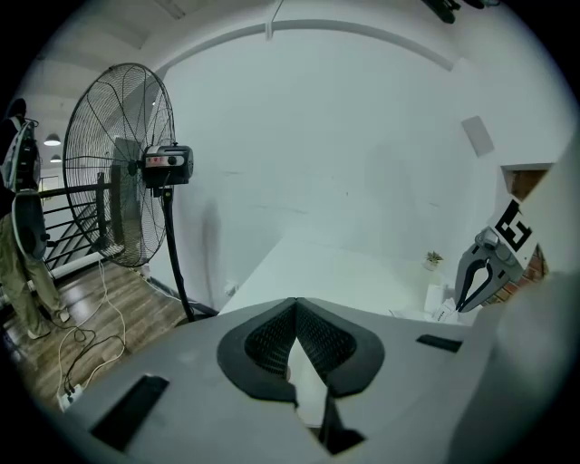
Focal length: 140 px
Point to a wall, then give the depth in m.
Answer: (x=362, y=137), 0.467m
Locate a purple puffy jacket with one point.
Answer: no purple puffy jacket in this image
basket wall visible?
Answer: no
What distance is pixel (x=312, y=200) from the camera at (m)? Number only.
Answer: 0.560
